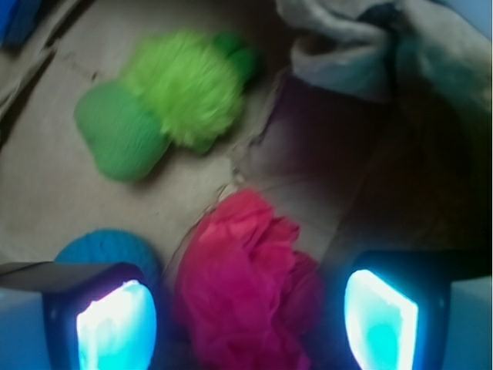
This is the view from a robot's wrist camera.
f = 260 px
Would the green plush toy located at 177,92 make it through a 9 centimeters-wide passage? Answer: Yes
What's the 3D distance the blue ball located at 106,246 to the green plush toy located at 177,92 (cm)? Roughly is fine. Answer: About 6 centimeters
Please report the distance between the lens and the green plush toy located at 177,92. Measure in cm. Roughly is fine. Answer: About 8 centimeters
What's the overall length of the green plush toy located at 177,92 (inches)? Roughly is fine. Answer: About 3 inches
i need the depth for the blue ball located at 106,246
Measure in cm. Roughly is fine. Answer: About 9 centimeters
